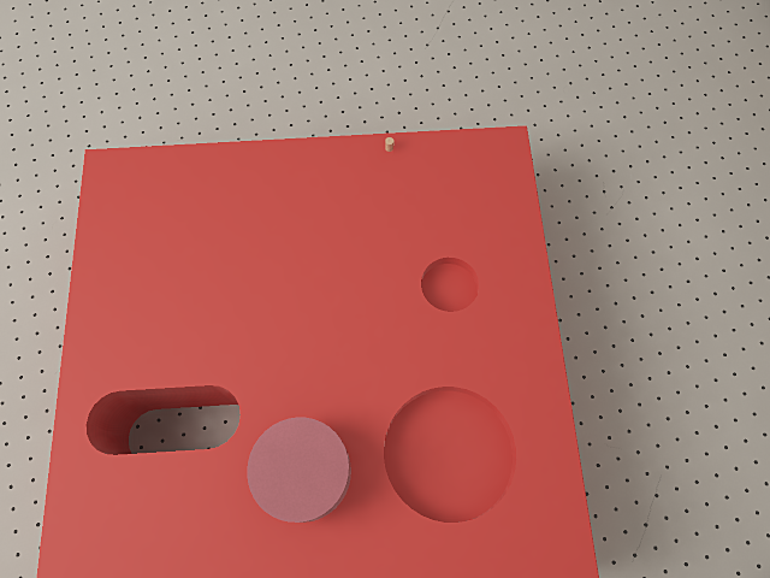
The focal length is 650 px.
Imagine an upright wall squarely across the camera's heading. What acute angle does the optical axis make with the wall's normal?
Approximately 70°.
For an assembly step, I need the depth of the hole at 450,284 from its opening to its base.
Approximately 0.3 inches.
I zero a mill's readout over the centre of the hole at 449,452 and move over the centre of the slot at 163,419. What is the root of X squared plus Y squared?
Approximately 4.7 inches.
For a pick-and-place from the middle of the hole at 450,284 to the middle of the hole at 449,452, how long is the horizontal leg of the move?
Approximately 2.9 inches.
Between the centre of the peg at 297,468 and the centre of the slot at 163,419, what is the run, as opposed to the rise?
Approximately 2.5 inches.
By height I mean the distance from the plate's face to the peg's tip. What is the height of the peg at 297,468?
Approximately 0.7 inches.
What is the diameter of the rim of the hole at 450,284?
Approximately 1.0 inches.
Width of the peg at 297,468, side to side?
Approximately 1.5 inches.
